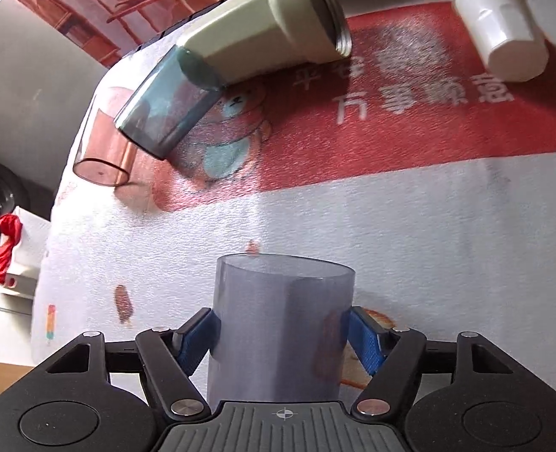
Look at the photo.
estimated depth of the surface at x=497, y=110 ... 162mm
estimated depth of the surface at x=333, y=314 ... 115mm
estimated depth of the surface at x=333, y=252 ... 184mm
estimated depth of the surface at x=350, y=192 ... 192mm
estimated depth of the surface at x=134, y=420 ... 48mm
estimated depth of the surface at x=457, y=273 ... 149mm
